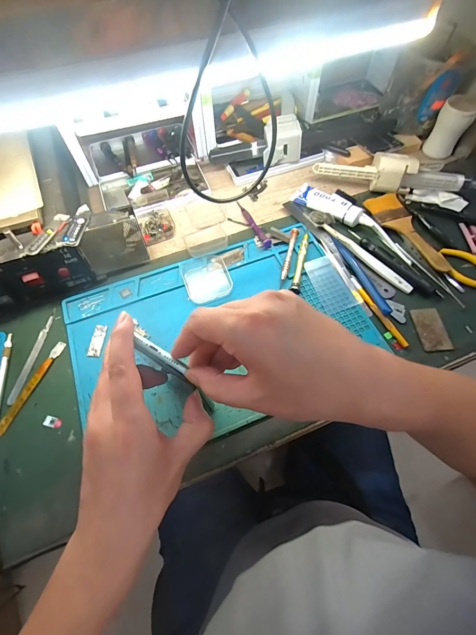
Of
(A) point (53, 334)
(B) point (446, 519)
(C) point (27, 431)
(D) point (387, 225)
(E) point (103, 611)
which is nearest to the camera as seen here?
(E) point (103, 611)

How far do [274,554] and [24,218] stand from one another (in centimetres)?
49.3

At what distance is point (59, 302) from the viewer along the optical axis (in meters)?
0.427

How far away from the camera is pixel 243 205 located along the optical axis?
20.34 inches

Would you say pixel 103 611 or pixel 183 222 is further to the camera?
pixel 183 222

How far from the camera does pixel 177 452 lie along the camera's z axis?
22.2 centimetres

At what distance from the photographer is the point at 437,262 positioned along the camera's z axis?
1.430 ft

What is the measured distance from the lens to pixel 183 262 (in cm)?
45.4

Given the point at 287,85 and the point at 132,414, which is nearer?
the point at 132,414

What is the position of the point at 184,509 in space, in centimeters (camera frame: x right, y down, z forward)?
(-9.0, 32.5, 51.8)

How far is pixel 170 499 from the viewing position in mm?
220

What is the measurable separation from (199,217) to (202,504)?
1.585ft

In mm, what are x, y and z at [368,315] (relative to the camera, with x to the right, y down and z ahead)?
(177, -3, 414)

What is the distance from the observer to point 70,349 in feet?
1.307

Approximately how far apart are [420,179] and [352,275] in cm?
22.0

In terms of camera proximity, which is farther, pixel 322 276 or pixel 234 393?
pixel 322 276

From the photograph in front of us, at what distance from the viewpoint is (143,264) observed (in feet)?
1.517

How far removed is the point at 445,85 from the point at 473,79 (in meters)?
0.083

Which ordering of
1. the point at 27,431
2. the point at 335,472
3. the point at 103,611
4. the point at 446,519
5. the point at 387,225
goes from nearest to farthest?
the point at 103,611
the point at 27,431
the point at 387,225
the point at 335,472
the point at 446,519

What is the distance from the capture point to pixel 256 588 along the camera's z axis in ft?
1.023

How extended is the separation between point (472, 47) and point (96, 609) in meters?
0.870

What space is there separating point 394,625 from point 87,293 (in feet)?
1.537

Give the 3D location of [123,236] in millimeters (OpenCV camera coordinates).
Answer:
(-156, -110, 415)
